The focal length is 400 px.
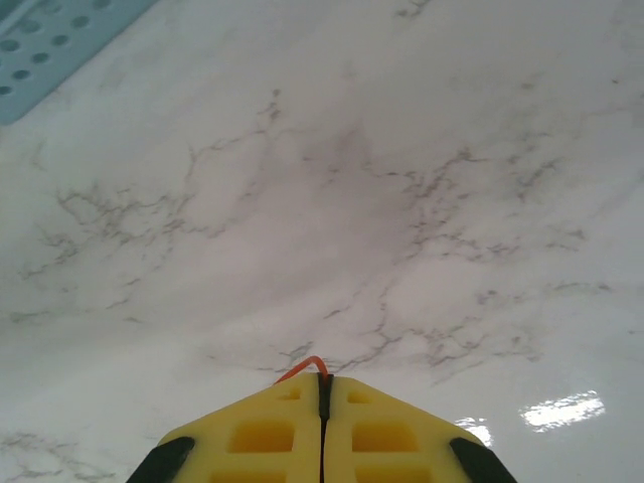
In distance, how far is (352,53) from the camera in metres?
0.180

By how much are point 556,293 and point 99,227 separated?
0.233 metres

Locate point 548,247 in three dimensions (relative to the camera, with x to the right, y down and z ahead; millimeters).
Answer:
(93, 1, 162)

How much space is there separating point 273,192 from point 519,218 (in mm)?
111

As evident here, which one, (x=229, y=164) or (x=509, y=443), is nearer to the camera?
(x=509, y=443)

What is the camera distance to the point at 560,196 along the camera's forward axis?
160 mm

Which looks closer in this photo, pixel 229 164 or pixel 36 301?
pixel 229 164

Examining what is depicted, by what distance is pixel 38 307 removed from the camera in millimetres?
239

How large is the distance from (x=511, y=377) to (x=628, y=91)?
0.123 meters

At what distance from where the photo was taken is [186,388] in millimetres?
213

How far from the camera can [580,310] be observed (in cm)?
16.0

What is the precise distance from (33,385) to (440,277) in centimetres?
25.1

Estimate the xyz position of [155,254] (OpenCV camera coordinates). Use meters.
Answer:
(-0.090, 0.005, 0.214)

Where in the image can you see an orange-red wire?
[304,362]

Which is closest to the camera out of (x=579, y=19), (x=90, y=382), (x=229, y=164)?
(x=579, y=19)

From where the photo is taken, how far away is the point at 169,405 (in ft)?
0.711

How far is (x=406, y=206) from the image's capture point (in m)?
0.177

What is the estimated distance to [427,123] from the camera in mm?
173
